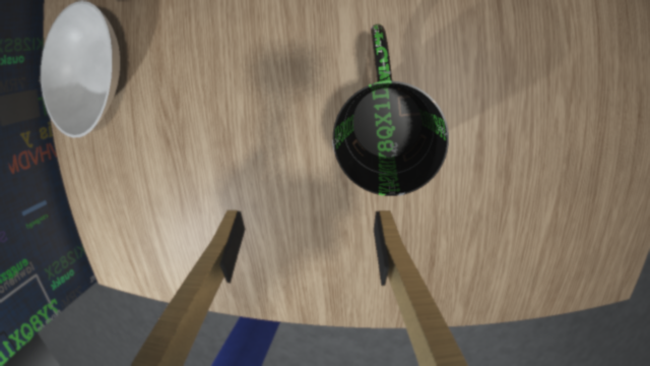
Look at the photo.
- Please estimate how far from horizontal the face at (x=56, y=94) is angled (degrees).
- 57°.
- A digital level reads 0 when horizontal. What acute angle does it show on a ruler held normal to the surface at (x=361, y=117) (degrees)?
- 90°.
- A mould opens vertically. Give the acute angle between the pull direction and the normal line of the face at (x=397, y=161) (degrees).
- 84°.
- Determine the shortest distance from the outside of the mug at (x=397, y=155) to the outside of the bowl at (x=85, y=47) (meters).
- 0.234 metres.
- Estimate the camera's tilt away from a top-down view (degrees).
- 21°.
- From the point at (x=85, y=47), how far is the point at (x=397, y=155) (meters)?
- 0.397 metres.
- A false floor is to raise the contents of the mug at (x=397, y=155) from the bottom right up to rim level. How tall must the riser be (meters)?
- 0.081 metres.
